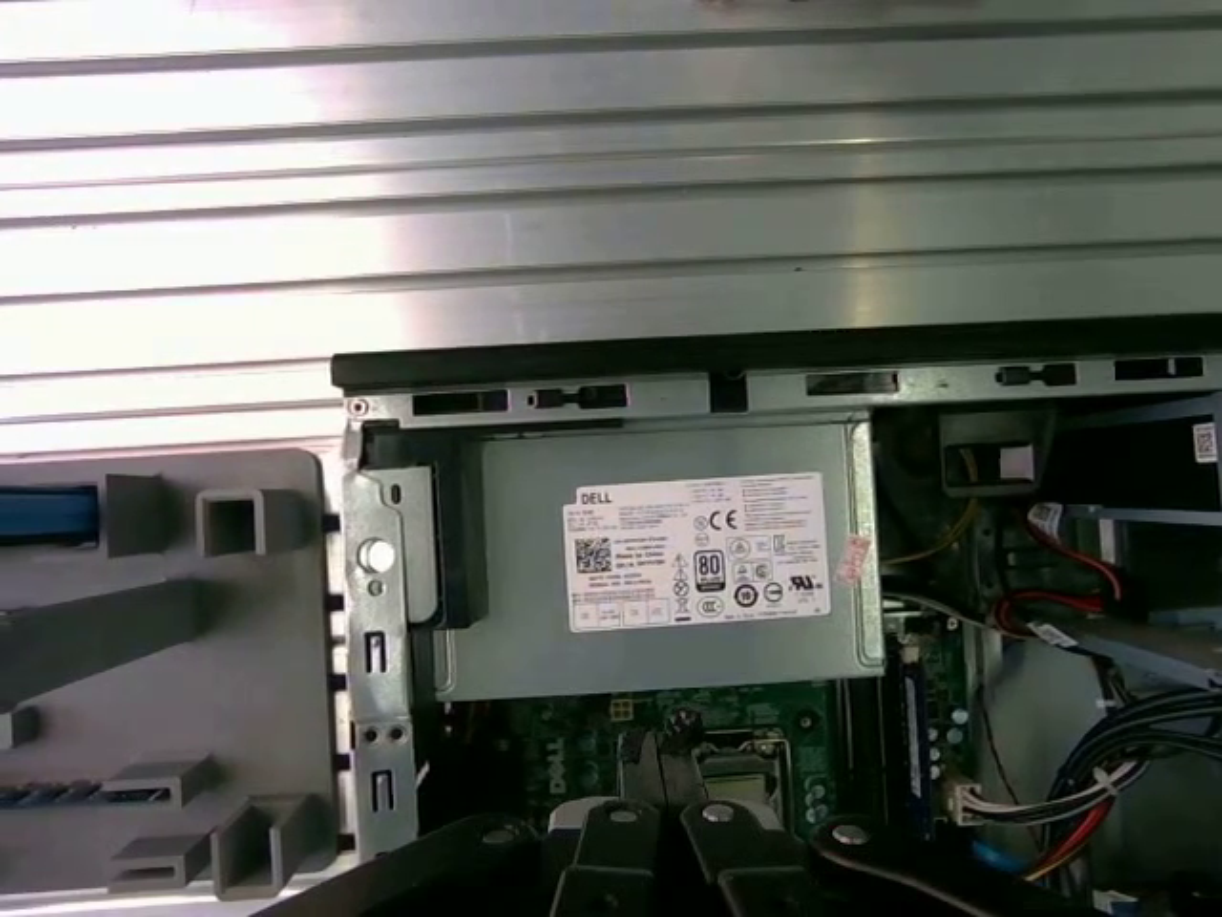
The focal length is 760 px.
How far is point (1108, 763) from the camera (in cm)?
31.6
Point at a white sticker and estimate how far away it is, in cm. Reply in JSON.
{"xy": [718, 549], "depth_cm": 22.3}
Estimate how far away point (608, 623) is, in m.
0.221
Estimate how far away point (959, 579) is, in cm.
37.0
